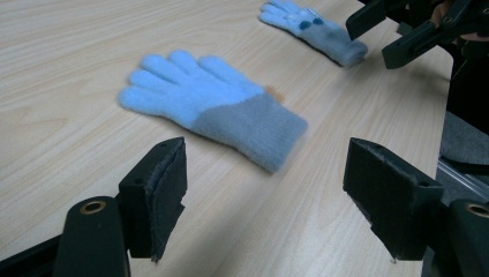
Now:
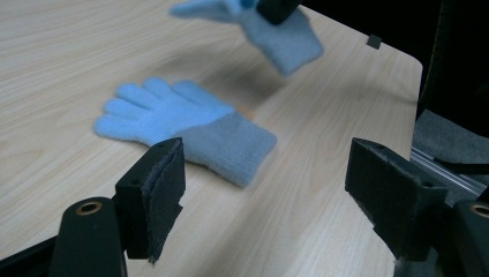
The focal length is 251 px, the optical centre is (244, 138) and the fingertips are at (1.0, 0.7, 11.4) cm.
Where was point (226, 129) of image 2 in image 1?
[257, 111]
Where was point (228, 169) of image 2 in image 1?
[259, 152]
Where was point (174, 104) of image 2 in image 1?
[202, 80]
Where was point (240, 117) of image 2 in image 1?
[270, 99]
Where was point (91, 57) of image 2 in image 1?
[114, 23]
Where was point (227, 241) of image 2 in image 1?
[256, 227]
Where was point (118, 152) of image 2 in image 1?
[143, 127]
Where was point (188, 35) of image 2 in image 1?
[214, 8]
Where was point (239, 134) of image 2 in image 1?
[269, 117]
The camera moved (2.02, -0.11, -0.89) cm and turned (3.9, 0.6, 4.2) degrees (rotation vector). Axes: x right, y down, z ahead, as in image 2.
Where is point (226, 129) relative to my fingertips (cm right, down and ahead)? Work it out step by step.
In image 1: (257, 111)
Lens distortion: small
With the camera's turn undone = (257, 111) rotated by (-3.9, -0.6, -4.2) degrees = (253, 127)
Disparity in x = 253 - 226 = 27 px
Pixels from centre = 253 - 244 = 9 px
Depth = (focal length * move right - pixels from centre * move ahead) / disparity = (251 * 2.02 - 9 * (-0.89)) / 27 = (507.02 - (-8.01)) / 27 = 515.03 / 27 = 19.1 cm
Right of the camera = (x - centre x) * depth / focal length = (226 - 244) * 19.1 / 251 = -1.4 cm
Down from the camera = (y - centre y) * depth / focal length = (129 - 138) * 19.1 / 251 = -0.7 cm
From the fingertips = (right, down, depth) - fingertips = (-1.4, -0.7, 19.1) - (1.0, 0.7, 11.4) = (-2.4, -1.4, 7.7) cm
Between the fingers? no
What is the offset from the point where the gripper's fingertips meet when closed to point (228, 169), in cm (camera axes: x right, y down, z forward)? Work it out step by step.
In image 1: (259, 152)
Lens distortion: small
With the camera's turn undone = (259, 152) rotated by (-3.9, -0.6, -4.2) degrees = (258, 168)
Disparity in x = 258 - 228 = 30 px
Pixels from centre = 258 - 244 = 14 px
Depth = (focal length * move right - pixels from centre * move ahead) / disparity = (251 * 2.02 - 14 * (-0.89)) / 30 = (507.02 - (-12.46)) / 30 = 519.48 / 30 = 17.3 cm
Right of the camera = (x - centre x) * depth / focal length = (228 - 244) * 17.3 / 251 = -1.1 cm
Down from the camera = (y - centre y) * depth / focal length = (169 - 138) * 17.3 / 251 = 2.1 cm
From the fingertips = (right, down, depth) - fingertips = (-1.1, 2.1, 17.3) - (1.0, 0.7, 11.4) = (-2.1, 1.4, 5.9) cm
Between the fingers? no
